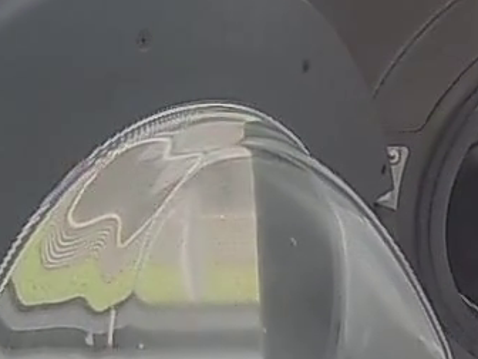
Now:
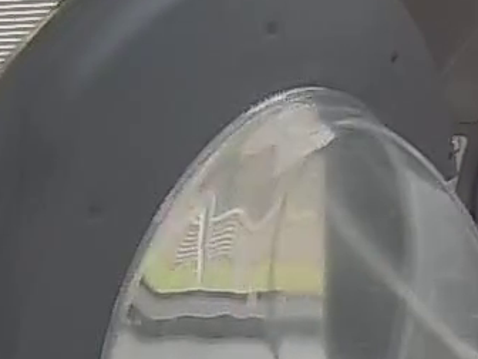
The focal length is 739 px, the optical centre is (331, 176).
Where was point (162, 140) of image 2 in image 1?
[5, 171]
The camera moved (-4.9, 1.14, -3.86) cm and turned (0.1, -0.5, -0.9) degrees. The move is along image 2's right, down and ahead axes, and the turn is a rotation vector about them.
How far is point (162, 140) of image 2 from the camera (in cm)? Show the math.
Same point in image 1: (5, 171)
Lens distortion: too large to triangulate
Estimated depth ≈ 29.9 cm
